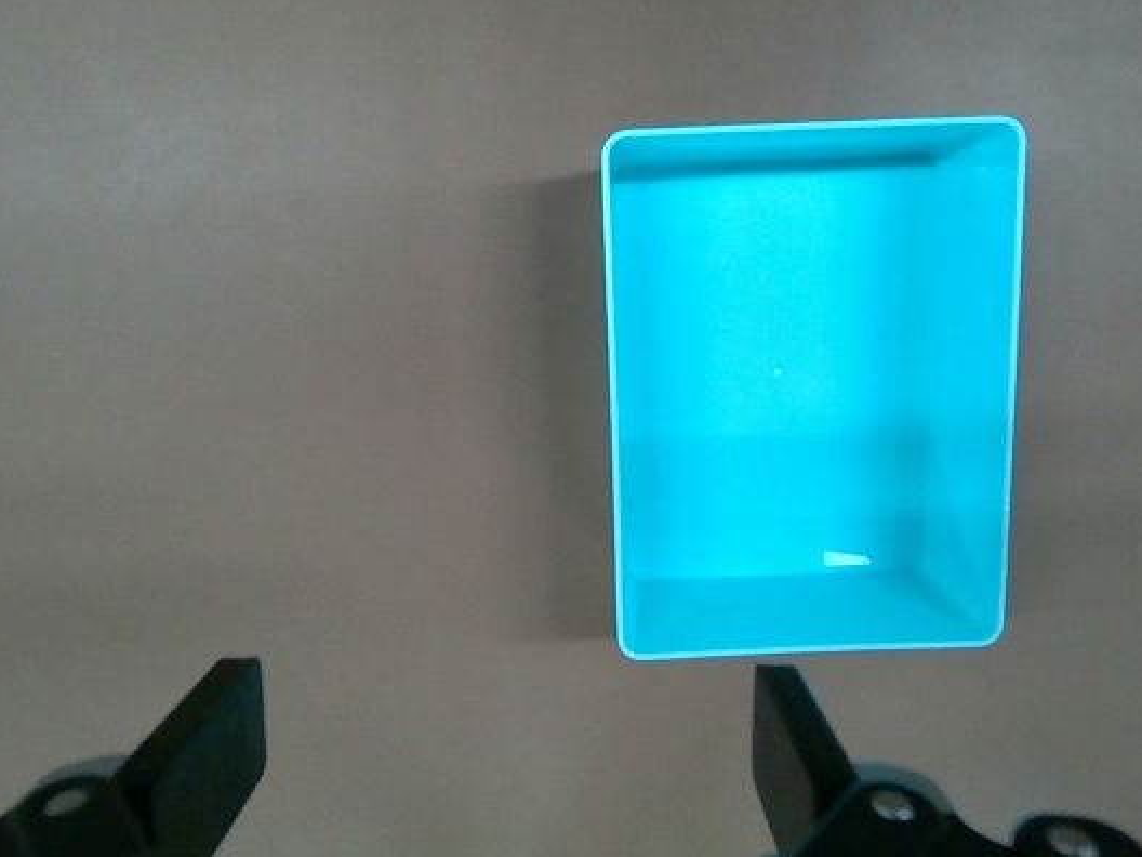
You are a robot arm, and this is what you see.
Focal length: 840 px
the turquoise bin at column 814, row 278_width (inches):
9.9
